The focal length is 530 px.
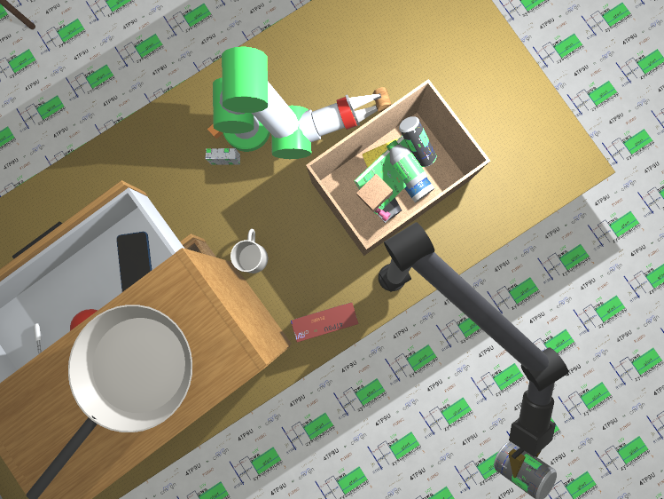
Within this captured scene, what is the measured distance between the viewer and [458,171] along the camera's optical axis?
152.4 centimetres

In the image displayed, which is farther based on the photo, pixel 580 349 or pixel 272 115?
pixel 580 349

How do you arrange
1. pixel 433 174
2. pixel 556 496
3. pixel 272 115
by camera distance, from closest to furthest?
1. pixel 272 115
2. pixel 433 174
3. pixel 556 496

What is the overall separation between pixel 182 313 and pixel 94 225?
305 mm

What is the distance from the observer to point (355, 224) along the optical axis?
4.990 ft

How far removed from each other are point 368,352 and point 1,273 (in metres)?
1.474

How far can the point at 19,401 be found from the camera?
3.462 feet

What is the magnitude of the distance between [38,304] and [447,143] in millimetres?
1117

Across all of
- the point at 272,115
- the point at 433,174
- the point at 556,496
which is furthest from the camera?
the point at 556,496

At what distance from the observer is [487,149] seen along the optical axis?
1.530 m

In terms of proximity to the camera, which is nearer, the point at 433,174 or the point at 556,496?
the point at 433,174

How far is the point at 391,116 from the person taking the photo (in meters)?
1.398

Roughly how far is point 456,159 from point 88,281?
101.1cm

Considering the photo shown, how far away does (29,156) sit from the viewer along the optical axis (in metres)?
2.371

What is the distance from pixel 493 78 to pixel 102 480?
1426 mm

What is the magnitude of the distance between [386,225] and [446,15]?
2.164 ft

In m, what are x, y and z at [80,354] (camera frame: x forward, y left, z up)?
(1.029, 0.489, -0.204)

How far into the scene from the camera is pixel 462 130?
132.6 centimetres

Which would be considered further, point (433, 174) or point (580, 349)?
point (580, 349)

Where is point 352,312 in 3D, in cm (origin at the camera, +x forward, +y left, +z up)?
(140.5, -5.5, -16.9)

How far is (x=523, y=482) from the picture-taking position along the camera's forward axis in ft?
3.608

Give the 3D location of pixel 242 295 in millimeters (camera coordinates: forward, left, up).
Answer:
(1319, 224, -114)

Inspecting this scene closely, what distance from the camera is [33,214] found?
5.115 ft
